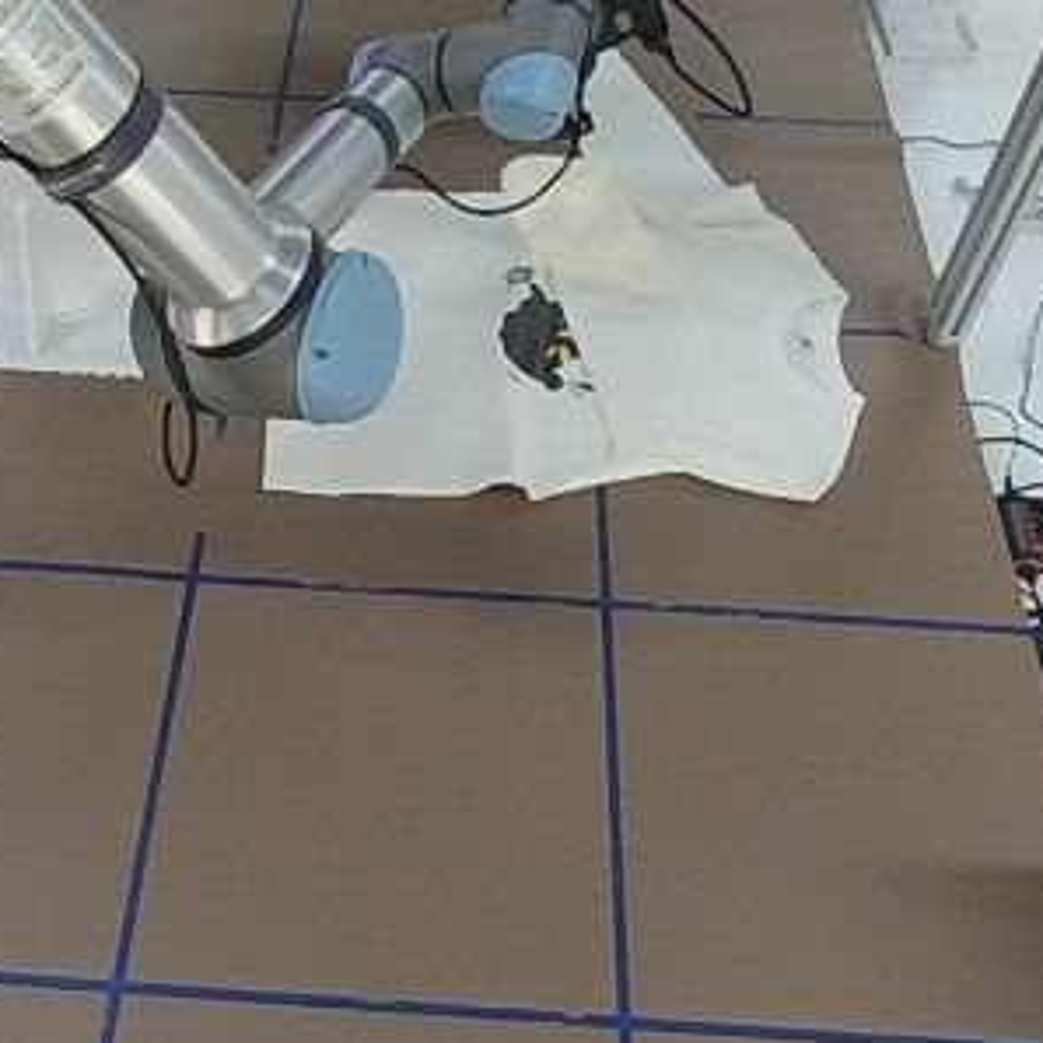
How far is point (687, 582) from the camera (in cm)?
125.3
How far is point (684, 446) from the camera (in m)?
1.329
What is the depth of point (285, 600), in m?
1.235
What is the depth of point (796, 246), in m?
1.526
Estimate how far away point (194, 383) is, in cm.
92.5
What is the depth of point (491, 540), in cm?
127.8
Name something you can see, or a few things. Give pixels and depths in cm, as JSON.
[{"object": "small relay circuit board", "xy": [1034, 526], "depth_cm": 137.3}]
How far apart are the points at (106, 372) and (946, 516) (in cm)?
88.5
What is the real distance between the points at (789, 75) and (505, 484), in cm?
86.5
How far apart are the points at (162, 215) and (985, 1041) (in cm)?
85.4
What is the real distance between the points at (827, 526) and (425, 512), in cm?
40.3
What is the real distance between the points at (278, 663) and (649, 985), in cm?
43.0
